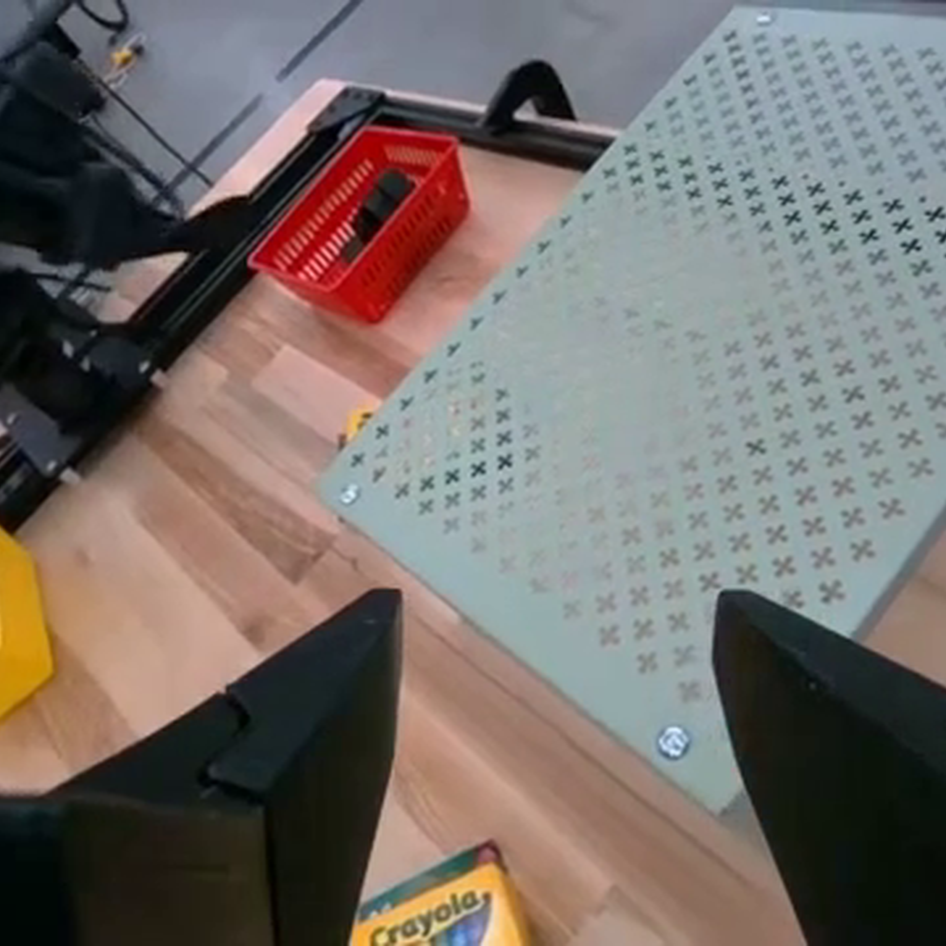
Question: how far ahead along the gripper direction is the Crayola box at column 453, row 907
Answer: It's 173 mm.

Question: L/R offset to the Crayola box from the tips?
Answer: 22 mm to the left.

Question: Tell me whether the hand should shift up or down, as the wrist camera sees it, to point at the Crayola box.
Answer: It's down.

